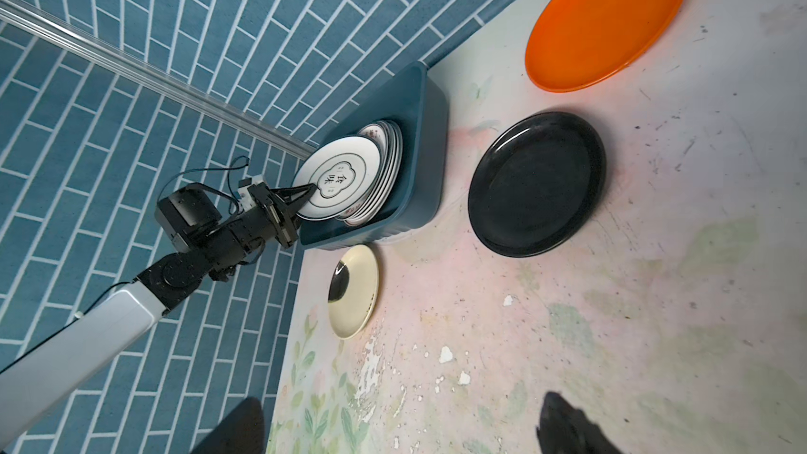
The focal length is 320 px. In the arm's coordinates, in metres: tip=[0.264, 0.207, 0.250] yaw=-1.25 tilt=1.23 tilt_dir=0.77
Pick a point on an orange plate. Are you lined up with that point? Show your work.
Orange plate: pixel (611, 12)
Spot straight below the gripper: (656, 423)
Gap right in the picture ≈ 0.092 m (as if seen from straight overhead; perspective puts the point's pixel left of the landing spot)
Gap up in the picture ≈ 0.351 m
Picture right, in the arm's axes = (cos(yaw), sin(yaw)) = (cos(-1.25), sin(-1.25)) = (0.315, -0.949)
Picture up, in the arm's axes = (-sin(yaw), cos(yaw)) = (0.949, 0.315)
Move = gap right · picture right + gap up · picture up = 0.092 · (0.315, -0.949) + 0.351 · (0.949, 0.315) = (0.362, 0.023) m
Target = tip + move = (0.264, 0.207) + (0.362, 0.023) = (0.626, 0.230) m
Length of the move = √(0.362² + 0.023²) = 0.363 m
Lined up (within 0.02 m)? 0.363 ≥ 0.02, so no
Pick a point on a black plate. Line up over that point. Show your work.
Black plate: pixel (541, 169)
Spot straight below the gripper: (656, 423)
Gap right in the picture ≈ -0.020 m
Gap up in the picture ≈ 0.224 m
Picture right, in the arm's axes = (cos(yaw), sin(yaw)) = (cos(-1.25), sin(-1.25)) = (0.315, -0.949)
Picture up, in the arm's axes = (-sin(yaw), cos(yaw)) = (0.949, 0.315)
Move = gap right · picture right + gap up · picture up = -0.020 · (0.315, -0.949) + 0.224 · (0.949, 0.315) = (0.206, 0.090) m
Target = tip + move = (0.264, 0.207) + (0.206, 0.090) = (0.470, 0.297) m
Length of the move = √(0.206² + 0.090²) = 0.225 m
Lined up already (within 0.02 m)? 0.225 ≥ 0.02, so no
